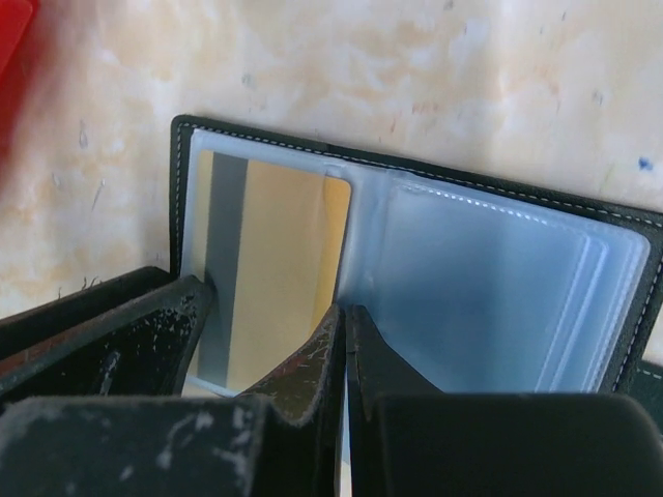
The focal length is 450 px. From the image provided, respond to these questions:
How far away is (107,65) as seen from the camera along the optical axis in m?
0.174

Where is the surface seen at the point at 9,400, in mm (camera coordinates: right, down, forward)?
(-77, 36, 111)

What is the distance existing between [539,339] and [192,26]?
0.506 ft

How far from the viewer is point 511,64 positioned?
122 millimetres

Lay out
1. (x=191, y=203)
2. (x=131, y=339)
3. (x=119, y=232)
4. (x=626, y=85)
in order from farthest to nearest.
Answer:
(x=119, y=232)
(x=191, y=203)
(x=131, y=339)
(x=626, y=85)

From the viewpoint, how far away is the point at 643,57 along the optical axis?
0.110 m

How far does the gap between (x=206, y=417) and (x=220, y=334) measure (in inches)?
5.56

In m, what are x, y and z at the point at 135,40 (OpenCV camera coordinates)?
(-0.071, -0.076, 0.167)

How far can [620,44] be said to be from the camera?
4.38 inches

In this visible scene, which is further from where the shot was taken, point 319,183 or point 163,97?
point 163,97

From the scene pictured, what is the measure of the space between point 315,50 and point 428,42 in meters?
0.036

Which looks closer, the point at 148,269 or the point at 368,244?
the point at 368,244

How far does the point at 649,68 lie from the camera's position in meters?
0.110

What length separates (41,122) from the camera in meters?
0.192

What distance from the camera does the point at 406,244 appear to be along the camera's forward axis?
0.139 metres

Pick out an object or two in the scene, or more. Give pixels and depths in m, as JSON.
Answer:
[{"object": "open holder", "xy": [636, 249], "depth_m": 0.117}]

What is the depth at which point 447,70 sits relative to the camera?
0.129 metres

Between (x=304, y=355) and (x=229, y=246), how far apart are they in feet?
0.234
